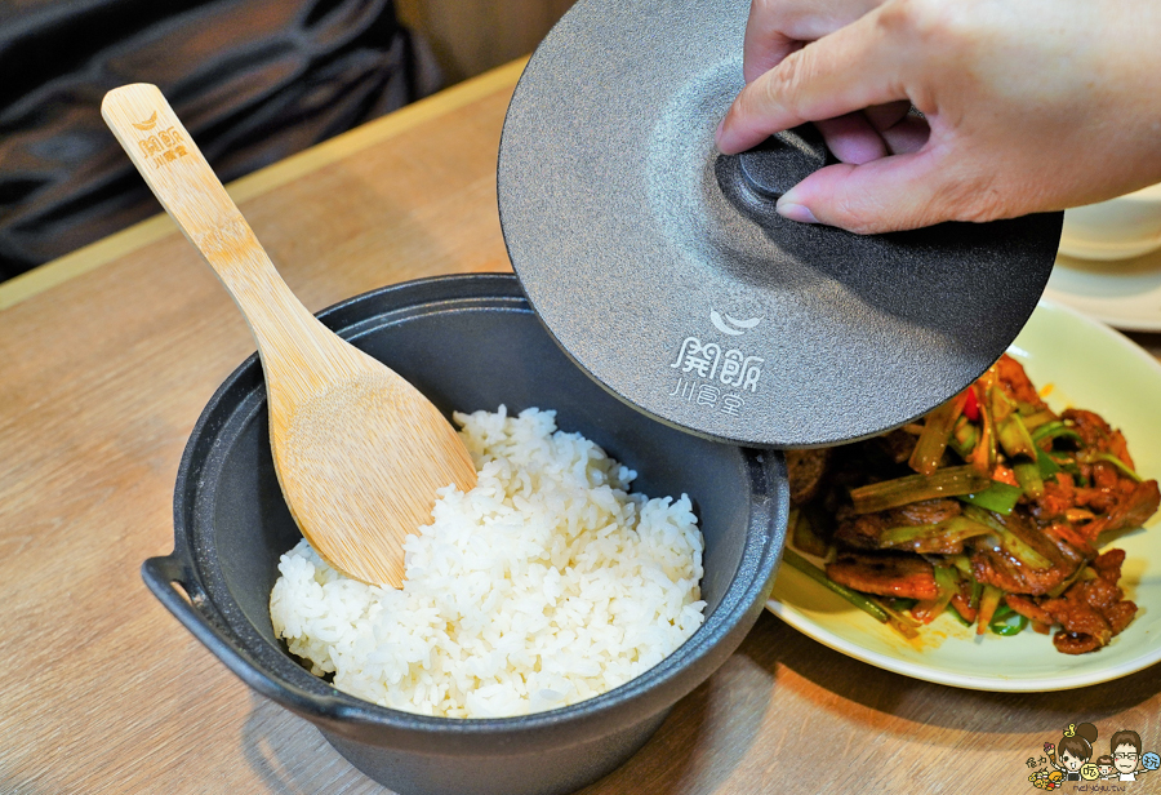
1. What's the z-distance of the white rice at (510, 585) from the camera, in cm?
38.1 cm
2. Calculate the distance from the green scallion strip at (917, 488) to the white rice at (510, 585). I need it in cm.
16.2 cm
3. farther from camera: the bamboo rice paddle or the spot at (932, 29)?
the bamboo rice paddle
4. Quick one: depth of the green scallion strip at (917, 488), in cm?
43.9 cm
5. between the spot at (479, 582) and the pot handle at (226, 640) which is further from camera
the spot at (479, 582)
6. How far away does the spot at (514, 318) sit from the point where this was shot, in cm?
40.8 cm
